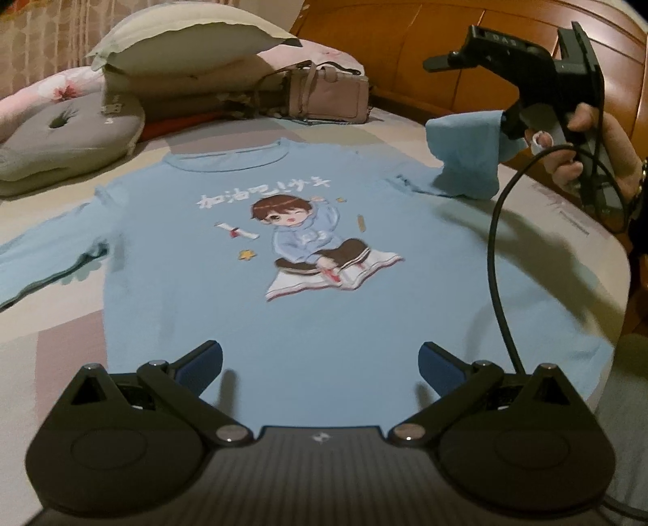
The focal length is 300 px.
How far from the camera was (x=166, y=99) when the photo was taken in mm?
557

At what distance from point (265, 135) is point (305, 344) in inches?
17.92

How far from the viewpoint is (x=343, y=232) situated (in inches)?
11.20

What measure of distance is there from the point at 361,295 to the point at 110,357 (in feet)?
0.601

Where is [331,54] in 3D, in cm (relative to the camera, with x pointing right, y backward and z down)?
(3.5, -78.4, -70.6)

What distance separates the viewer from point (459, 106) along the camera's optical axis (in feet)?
2.332

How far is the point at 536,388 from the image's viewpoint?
6.8cm

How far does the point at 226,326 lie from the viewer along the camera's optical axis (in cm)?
18.7

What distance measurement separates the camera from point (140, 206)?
291 millimetres

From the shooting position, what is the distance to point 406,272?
0.250 meters

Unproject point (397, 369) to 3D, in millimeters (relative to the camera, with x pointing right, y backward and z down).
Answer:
(48, -177, 60)

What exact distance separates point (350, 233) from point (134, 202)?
25.2cm

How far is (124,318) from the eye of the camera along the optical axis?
0.582ft

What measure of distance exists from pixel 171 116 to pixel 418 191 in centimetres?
58.7

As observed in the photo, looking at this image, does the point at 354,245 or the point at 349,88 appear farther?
the point at 349,88

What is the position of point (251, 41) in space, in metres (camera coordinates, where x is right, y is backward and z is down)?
(-0.147, -0.494, -0.496)

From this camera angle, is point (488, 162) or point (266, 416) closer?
point (266, 416)

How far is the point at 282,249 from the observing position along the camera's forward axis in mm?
255

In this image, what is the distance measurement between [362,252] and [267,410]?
163 mm

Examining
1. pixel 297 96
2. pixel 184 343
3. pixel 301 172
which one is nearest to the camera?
pixel 184 343

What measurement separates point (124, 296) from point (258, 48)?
0.620m

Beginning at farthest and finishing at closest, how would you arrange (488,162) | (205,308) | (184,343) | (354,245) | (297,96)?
(297,96)
(488,162)
(354,245)
(205,308)
(184,343)

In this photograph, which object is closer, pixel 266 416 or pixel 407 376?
pixel 266 416
